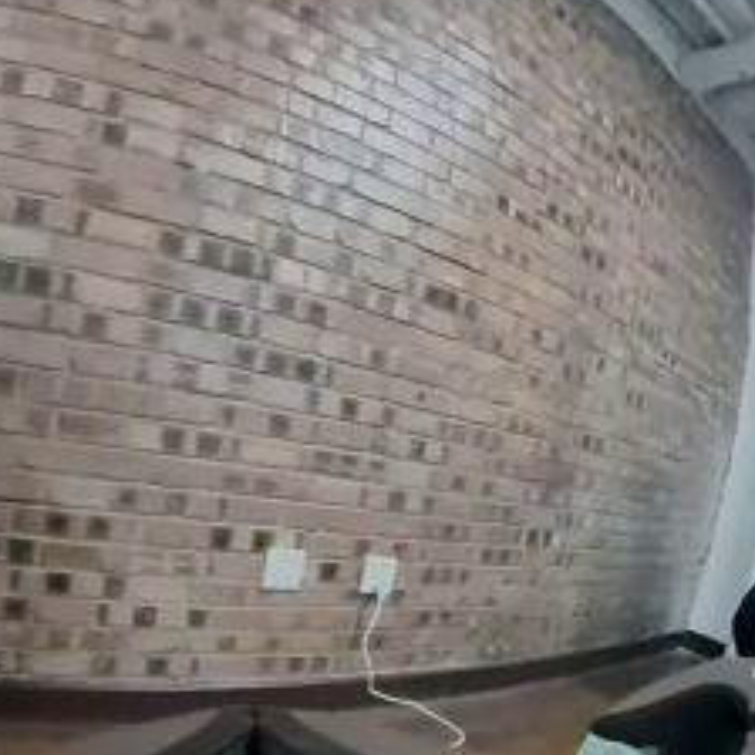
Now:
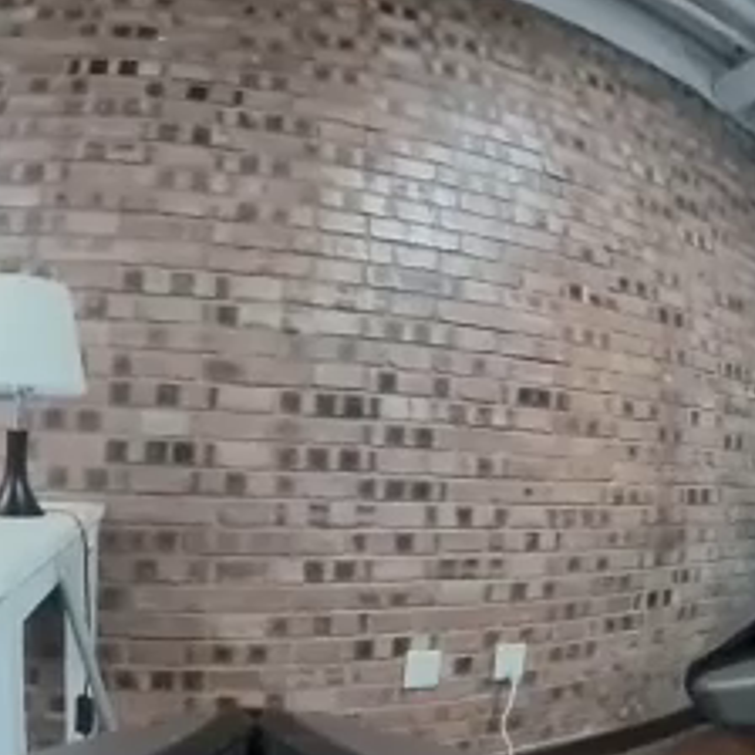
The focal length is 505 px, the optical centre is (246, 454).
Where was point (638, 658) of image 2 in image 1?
[511, 596]
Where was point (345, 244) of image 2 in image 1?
[264, 88]
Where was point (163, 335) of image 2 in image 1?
[35, 143]
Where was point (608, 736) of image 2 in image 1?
[472, 671]
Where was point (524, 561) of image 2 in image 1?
[406, 469]
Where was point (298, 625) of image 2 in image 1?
[148, 500]
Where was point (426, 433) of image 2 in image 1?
[319, 308]
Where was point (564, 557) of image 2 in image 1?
[449, 474]
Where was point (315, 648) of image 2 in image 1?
[165, 530]
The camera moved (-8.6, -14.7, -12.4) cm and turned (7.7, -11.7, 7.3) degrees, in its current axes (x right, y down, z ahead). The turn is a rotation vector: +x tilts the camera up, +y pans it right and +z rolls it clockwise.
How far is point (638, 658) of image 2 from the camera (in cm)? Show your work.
Same point in image 1: (511, 596)
Lens distortion: too large to triangulate
Depth by eye ≈ 124.0 cm
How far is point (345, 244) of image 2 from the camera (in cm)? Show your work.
Same point in image 1: (264, 88)
Lens distortion: too large to triangulate
Depth by eye ≈ 109.6 cm
